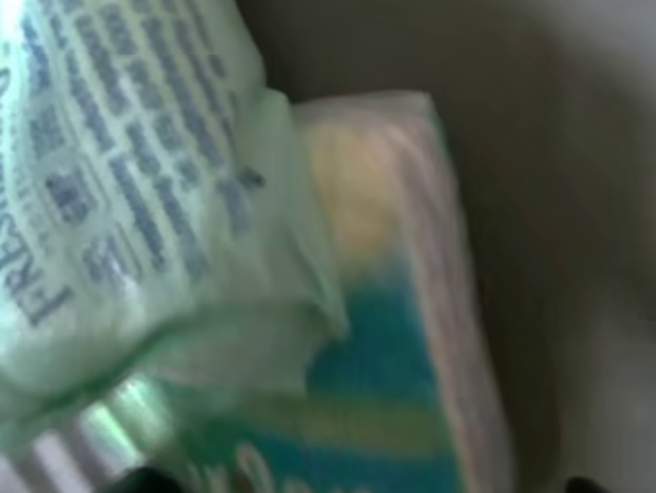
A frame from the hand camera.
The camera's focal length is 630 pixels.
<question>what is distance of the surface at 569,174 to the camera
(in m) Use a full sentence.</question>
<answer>The camera sees the surface at 569,174 at a depth of 0.081 metres.</answer>
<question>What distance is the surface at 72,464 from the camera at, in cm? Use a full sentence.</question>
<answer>The depth of the surface at 72,464 is 11.5 centimetres.</answer>
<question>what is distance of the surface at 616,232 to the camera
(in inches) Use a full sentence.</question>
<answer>In camera coordinates, the surface at 616,232 has a depth of 3.3 inches.</answer>
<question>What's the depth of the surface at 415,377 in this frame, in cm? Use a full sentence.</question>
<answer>In this image, the depth of the surface at 415,377 is roughly 6.0 centimetres.</answer>
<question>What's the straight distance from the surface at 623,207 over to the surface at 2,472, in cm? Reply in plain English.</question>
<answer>Straight-line distance, the surface at 623,207 to the surface at 2,472: 11.5 centimetres.</answer>
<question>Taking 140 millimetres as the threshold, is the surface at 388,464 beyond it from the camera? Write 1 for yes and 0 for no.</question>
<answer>0</answer>
